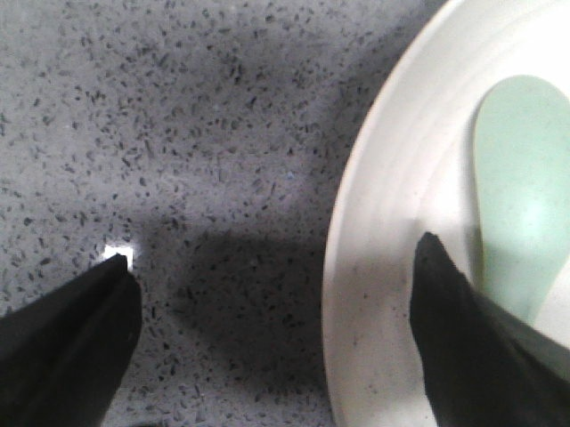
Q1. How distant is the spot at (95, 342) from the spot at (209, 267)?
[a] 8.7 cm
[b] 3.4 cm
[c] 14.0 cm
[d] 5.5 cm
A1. [d] 5.5 cm

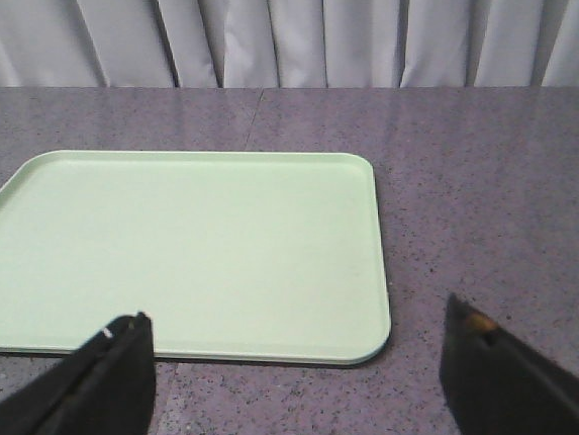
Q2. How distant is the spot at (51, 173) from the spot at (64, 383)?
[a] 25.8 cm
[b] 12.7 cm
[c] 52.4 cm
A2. [c] 52.4 cm

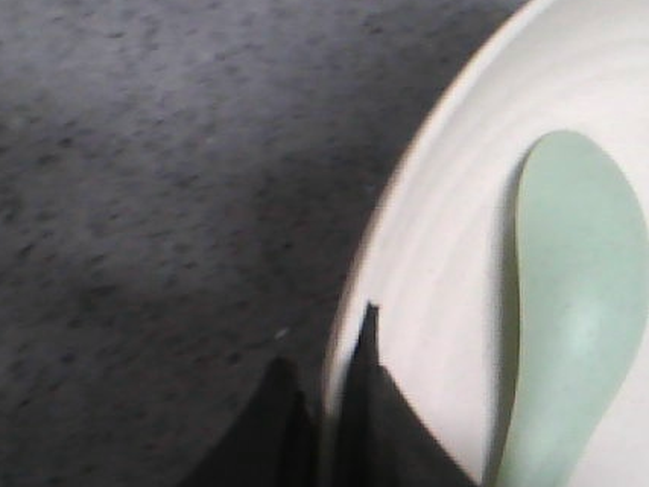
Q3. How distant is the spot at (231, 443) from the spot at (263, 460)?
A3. 0.7 cm.

